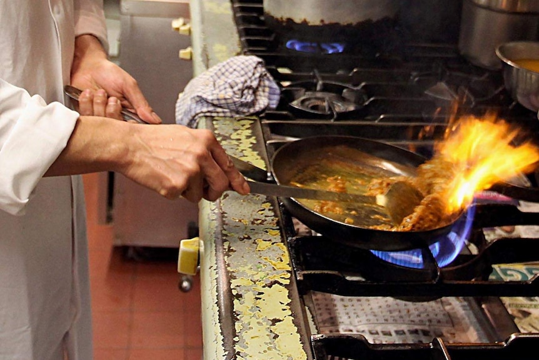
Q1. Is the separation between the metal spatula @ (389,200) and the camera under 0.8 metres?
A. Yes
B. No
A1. B.

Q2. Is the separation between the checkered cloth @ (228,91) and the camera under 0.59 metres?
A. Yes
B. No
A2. B.

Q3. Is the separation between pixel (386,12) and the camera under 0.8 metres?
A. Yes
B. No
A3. B.

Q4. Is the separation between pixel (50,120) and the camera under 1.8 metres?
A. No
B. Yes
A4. B.

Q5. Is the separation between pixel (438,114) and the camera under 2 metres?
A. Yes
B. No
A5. A.

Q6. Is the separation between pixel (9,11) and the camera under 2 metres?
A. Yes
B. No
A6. A.

